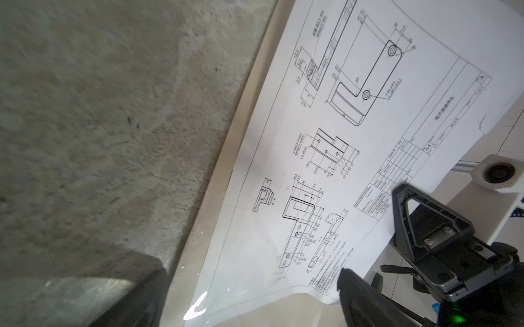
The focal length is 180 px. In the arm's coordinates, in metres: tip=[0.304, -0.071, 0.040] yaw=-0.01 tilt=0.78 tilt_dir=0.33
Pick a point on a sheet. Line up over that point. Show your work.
Sheet: pixel (386, 89)
Going straight down, the gripper lands at: (218, 250)
Error right in the image ≈ 0.135 m
Error up in the image ≈ 0.099 m
Image right, in the arm's axes = (cos(yaw), sin(yaw)) = (cos(-0.01), sin(-0.01)) = (1.000, -0.010)
Image up, in the arm's axes = (-sin(yaw), cos(yaw)) = (0.010, 1.000)
Move = error right × image right + error up × image up = 0.135 × (1.000, -0.010) + 0.099 × (0.010, 1.000) = (0.136, 0.098) m
Target = tip + move = (0.304, -0.071) + (0.136, 0.098) = (0.440, 0.027) m
Length of the move = √(0.136² + 0.098²) = 0.168 m
Lined up before moving (within 0.02 m)? 0.168 ≥ 0.02, so no
